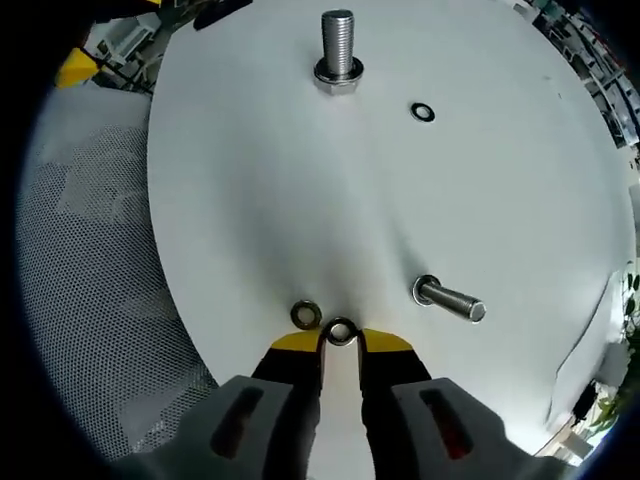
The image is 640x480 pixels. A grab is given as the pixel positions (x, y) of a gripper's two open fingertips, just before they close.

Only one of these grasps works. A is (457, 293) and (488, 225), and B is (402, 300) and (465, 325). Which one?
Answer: B

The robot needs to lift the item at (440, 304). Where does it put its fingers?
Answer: [[429, 326], [456, 268]]

